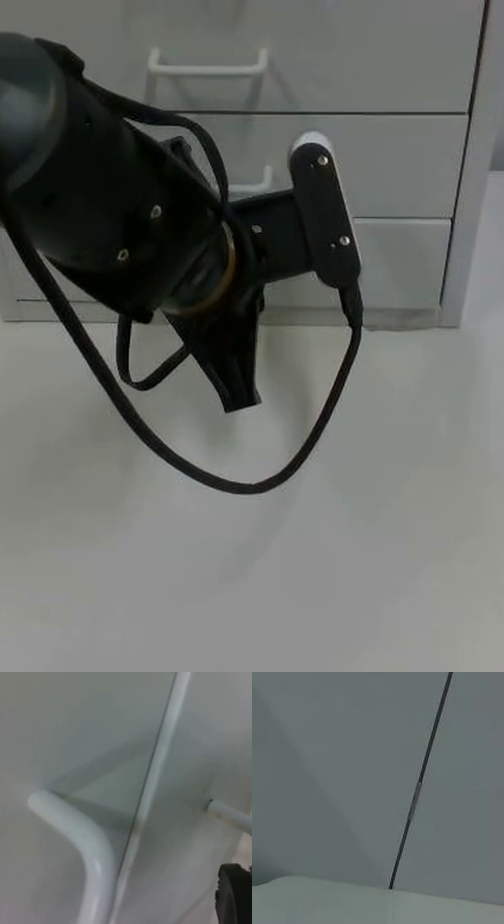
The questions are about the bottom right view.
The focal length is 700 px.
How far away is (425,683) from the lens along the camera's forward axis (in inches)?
24.20

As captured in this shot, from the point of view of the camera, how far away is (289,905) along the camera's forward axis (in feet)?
2.327

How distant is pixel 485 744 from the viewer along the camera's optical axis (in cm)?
65.0

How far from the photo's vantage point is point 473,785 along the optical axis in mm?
678

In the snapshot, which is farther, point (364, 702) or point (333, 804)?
point (333, 804)

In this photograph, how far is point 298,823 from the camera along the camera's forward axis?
70.4 cm

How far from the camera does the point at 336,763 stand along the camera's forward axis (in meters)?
0.661

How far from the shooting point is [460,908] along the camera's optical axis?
29.81 inches

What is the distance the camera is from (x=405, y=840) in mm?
718

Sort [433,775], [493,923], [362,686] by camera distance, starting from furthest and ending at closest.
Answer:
[493,923]
[433,775]
[362,686]

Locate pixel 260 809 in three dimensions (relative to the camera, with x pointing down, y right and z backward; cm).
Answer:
(1.1, -11.6, -69.2)

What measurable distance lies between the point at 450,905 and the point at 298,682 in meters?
0.297

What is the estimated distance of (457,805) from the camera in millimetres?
692

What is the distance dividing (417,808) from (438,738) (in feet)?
0.264

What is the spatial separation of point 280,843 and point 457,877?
0.189 m

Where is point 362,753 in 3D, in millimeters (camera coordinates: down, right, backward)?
(-41, -15, -654)

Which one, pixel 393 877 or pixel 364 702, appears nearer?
pixel 364 702

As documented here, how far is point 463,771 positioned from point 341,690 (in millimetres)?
139

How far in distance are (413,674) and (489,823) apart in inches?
7.01

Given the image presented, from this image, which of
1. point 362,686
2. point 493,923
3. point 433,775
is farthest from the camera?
point 493,923

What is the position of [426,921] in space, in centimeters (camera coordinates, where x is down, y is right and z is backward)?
(12.8, 5.0, -73.1)

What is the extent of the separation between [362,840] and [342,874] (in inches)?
2.03
